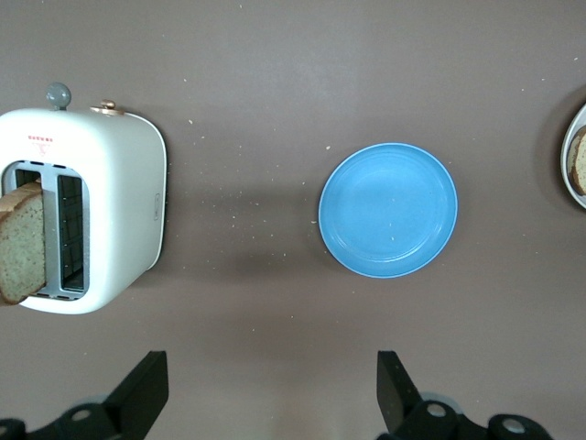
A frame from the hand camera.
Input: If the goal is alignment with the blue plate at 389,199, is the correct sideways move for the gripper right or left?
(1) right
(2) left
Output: (1) right
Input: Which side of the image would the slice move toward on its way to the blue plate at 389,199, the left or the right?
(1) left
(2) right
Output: (2) right
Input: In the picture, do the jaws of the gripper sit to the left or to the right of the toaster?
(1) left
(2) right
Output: (2) right
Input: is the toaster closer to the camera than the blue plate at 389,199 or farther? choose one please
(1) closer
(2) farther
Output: (1) closer
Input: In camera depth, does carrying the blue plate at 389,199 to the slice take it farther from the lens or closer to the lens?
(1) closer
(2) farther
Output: (1) closer
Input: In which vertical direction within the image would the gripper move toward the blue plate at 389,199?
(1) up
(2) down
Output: (1) up
